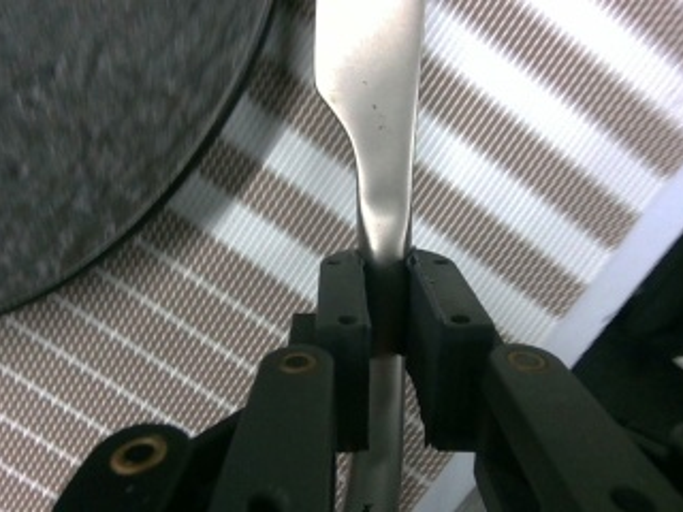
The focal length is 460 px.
1. Along the viewing direction, how far away is pixel (x=203, y=318)? Measure in millimeters.
129
2. Relative to the camera, is pixel (x=67, y=237) nearer than pixel (x=126, y=276)?
yep
3. Need depth of pixel (x=496, y=90) from the camera. Measure in millimeters.
117
